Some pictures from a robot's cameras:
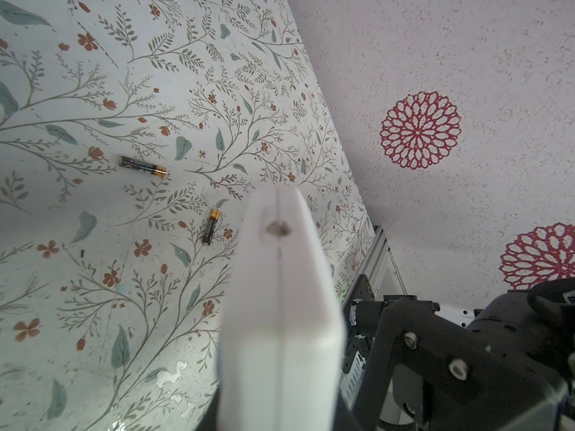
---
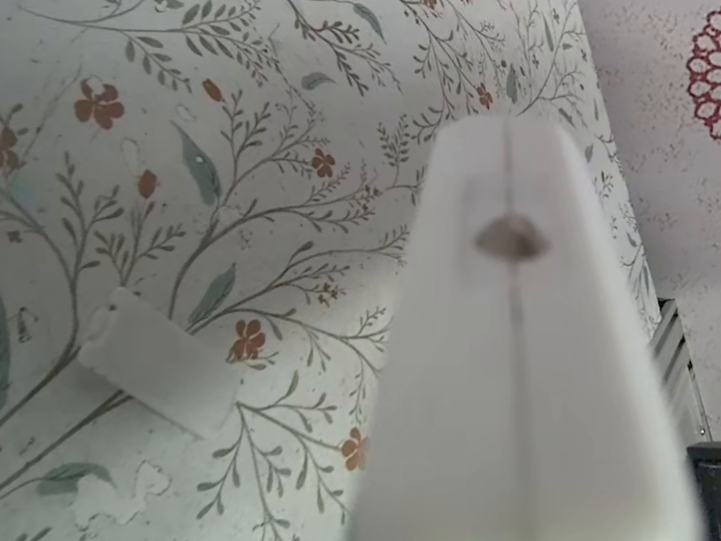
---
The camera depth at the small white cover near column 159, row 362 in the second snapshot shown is 25 centimeters.
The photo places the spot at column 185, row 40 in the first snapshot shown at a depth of 33 centimeters.
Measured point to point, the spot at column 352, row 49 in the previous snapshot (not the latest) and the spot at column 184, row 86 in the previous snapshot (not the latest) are 47 centimeters apart.
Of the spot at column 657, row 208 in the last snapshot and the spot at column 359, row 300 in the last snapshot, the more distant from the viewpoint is the spot at column 657, row 208 in the last snapshot.
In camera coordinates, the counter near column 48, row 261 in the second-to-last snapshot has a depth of 18 centimeters.
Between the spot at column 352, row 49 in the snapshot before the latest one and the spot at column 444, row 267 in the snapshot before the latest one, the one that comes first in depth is the spot at column 352, row 49 in the snapshot before the latest one.
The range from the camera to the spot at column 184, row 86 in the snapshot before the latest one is 31 centimeters.
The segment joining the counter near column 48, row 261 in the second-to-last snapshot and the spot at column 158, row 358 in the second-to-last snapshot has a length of 12 centimeters.
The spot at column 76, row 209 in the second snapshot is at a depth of 24 centimeters.
